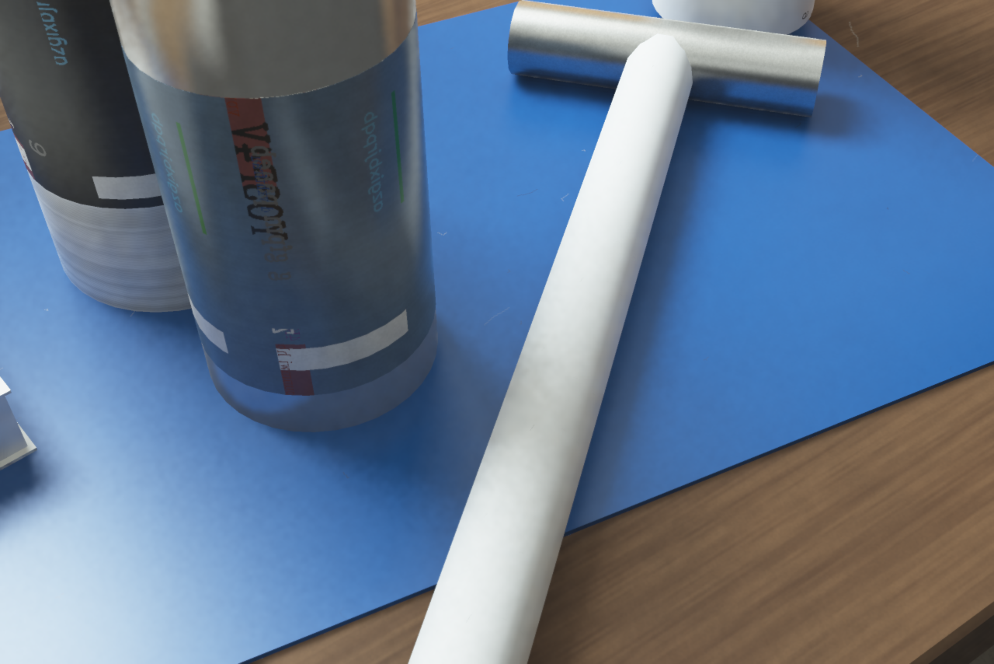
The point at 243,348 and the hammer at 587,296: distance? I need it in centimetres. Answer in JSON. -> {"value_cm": 9.3}
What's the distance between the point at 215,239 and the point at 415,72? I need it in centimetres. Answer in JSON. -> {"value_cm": 6.1}
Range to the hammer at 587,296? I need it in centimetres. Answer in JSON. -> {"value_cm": 32.2}
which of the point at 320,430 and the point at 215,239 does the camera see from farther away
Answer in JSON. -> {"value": "point at 320,430"}
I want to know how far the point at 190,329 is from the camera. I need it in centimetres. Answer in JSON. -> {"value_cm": 35.1}
